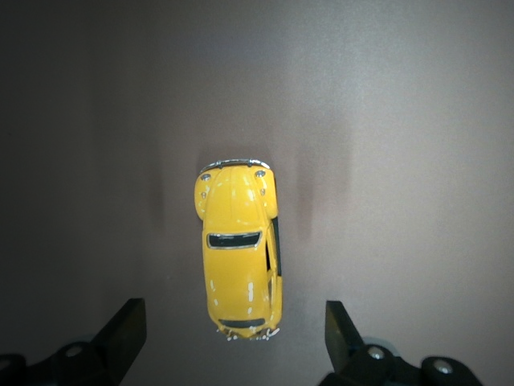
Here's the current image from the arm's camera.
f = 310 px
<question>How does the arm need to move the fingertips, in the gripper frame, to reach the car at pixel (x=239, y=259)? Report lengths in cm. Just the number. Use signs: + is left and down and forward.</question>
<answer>[-0.1, -2.6, 0.0]</answer>
